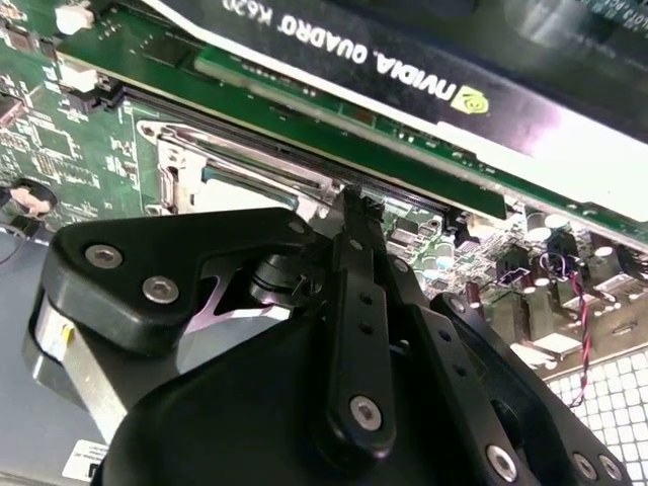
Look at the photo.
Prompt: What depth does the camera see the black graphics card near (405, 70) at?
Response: 5.2 cm.

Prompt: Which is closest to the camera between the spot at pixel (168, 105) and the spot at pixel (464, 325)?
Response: The spot at pixel (464, 325).

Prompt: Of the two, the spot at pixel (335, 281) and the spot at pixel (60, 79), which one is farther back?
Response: The spot at pixel (60, 79).

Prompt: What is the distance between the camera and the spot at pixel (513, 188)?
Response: 6.0 cm.

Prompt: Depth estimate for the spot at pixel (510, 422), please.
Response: 9.3 cm.

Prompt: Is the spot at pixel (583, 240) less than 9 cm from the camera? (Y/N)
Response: N.

